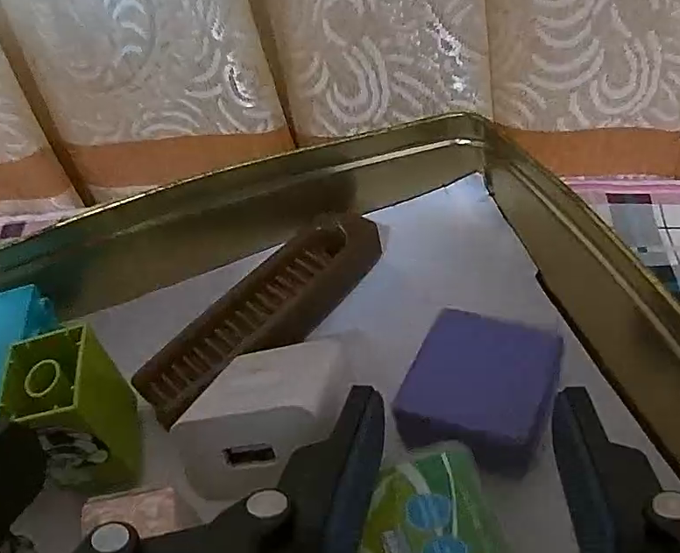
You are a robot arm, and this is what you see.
[INFO] more remote of the surface at (114, 218) and the surface at (489, 541): the surface at (114, 218)
[INFO] depth reading for the surface at (414, 260): 19.8 centimeters
[INFO] nearer to lens (the surface at (138, 238) / the surface at (488, 512)): the surface at (488, 512)
[INFO] camera range to the surface at (311, 43): 21.6 centimeters
[INFO] measured depth of the surface at (308, 128): 24.9 centimeters
[INFO] spatial distance the surface at (414, 260) to the surface at (311, 43): 10.4 centimeters
